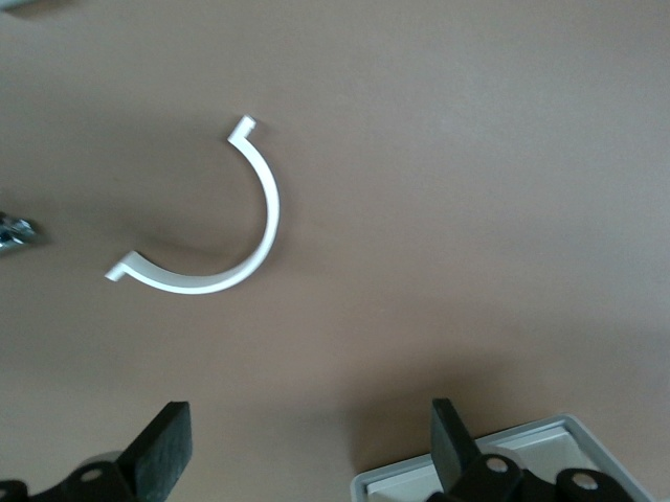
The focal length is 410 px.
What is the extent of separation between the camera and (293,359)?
434 millimetres

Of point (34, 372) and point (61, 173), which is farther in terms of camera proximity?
point (34, 372)

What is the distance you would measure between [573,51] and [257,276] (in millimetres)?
352

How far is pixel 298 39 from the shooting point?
330 millimetres

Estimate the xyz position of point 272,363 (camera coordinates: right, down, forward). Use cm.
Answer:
(-7.0, 11.5, 43.3)

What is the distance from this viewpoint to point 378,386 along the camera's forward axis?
0.46 metres

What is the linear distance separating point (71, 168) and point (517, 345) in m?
0.48

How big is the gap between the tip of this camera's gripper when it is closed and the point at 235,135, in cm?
24.7

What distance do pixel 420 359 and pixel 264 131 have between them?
28.9cm

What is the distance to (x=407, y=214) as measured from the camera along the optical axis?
39.1 centimetres

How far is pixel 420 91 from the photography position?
1.158 feet

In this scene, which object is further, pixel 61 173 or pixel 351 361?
pixel 351 361

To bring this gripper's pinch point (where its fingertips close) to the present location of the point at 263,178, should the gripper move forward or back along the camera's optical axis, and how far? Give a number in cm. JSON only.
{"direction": "forward", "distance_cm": 18.5}

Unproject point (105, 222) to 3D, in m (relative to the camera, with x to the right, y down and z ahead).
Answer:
(-0.212, -0.030, 0.366)

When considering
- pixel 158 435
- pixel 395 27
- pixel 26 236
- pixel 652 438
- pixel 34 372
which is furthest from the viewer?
pixel 652 438

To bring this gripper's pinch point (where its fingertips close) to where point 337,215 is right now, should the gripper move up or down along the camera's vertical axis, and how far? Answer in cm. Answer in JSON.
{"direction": "up", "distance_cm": 10.0}

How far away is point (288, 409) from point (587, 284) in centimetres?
35.7

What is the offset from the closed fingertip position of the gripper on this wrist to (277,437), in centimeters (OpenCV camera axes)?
(-6.0, 14.9, 30.4)

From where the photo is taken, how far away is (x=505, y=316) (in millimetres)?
440

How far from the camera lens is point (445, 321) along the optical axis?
436mm

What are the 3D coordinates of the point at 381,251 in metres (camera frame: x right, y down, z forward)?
(0.043, -0.004, 0.401)

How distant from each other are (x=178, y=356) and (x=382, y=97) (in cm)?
32.4

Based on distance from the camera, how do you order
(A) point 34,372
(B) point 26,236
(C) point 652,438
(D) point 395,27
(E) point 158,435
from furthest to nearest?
1. (C) point 652,438
2. (A) point 34,372
3. (B) point 26,236
4. (D) point 395,27
5. (E) point 158,435

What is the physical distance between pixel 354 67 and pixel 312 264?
181 mm

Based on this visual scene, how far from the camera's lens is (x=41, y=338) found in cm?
39.9

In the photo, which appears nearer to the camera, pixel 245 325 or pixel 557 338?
pixel 245 325

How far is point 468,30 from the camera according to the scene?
1.115ft
